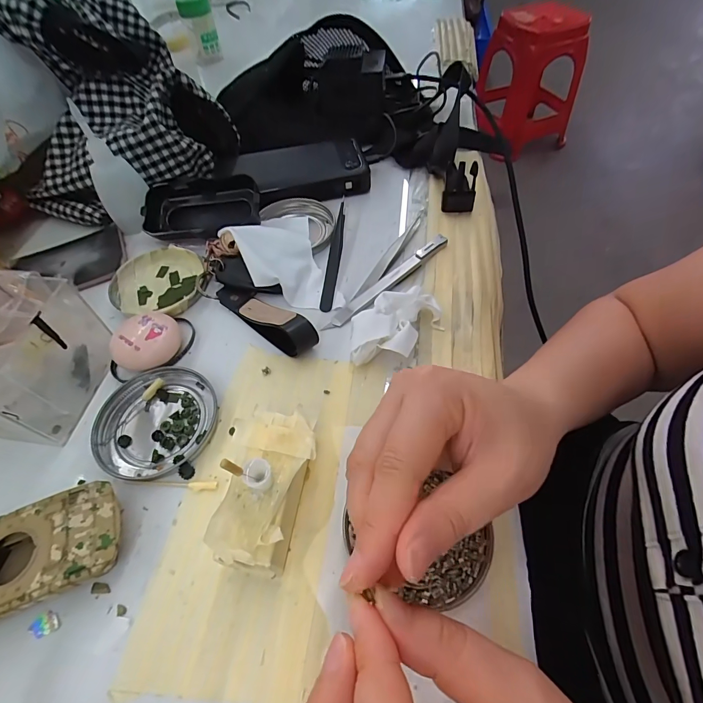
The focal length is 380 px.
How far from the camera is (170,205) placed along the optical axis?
0.370 meters

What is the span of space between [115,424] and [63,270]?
17.3 cm

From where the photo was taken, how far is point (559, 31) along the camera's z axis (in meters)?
1.565

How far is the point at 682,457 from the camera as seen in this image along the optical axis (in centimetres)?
19.7

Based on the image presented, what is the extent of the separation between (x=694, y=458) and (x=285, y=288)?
276 millimetres

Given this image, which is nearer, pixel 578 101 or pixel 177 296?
pixel 177 296

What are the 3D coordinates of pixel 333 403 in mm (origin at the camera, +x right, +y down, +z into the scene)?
(-13, 36, 264)

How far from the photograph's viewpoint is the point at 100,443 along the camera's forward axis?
9.98 inches

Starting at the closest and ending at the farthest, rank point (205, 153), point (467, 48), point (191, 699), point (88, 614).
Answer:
point (191, 699)
point (88, 614)
point (205, 153)
point (467, 48)

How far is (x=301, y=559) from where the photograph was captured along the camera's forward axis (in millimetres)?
210

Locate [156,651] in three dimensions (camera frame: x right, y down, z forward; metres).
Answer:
(-0.098, 0.151, 0.191)

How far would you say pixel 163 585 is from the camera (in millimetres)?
207

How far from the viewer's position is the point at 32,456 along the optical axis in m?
0.255

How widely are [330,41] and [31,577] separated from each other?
22.82 inches

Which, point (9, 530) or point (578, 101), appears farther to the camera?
point (578, 101)

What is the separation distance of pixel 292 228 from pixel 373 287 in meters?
0.103

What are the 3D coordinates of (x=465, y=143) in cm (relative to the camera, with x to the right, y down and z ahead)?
(12.8, -23.4, 42.7)

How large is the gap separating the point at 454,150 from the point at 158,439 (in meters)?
0.408

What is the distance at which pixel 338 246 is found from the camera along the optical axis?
0.353 metres

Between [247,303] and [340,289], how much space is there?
0.077 metres

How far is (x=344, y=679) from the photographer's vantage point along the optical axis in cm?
11.3

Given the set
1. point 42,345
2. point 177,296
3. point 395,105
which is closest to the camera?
point 42,345

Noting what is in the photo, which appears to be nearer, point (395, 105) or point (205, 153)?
point (205, 153)
